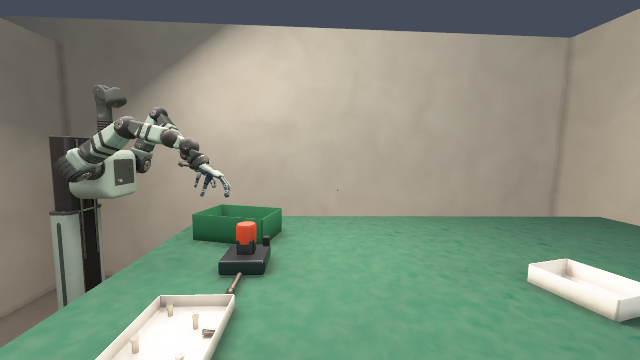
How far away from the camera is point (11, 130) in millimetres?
1881

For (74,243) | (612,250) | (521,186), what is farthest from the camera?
(521,186)

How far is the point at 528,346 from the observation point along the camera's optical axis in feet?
1.90

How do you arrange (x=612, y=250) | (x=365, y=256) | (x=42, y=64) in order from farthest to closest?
(x=42, y=64), (x=612, y=250), (x=365, y=256)

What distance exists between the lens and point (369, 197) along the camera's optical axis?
2.51m

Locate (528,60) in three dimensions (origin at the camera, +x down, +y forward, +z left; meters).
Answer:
(-1.080, 2.454, -1.885)

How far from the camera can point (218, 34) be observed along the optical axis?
2.29 m

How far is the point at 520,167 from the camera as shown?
255.7 cm

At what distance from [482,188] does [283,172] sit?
1870mm

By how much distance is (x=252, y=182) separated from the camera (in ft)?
8.00

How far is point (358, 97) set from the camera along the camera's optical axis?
7.904 ft

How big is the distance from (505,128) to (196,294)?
9.241 feet

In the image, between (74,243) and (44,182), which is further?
(44,182)

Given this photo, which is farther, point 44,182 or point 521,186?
point 521,186

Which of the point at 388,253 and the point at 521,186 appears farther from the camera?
the point at 521,186

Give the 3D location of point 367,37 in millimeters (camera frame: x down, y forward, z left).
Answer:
(-1238, 2359, -413)

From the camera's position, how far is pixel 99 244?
56.46 inches

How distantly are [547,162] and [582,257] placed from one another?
1.90 meters

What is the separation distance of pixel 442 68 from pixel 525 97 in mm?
829

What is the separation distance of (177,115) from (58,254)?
140.6cm

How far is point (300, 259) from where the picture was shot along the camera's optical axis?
1.03 m

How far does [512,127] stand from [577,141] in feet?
1.70

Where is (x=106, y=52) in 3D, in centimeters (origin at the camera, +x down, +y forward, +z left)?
(-106.2, 226.1, 177.8)
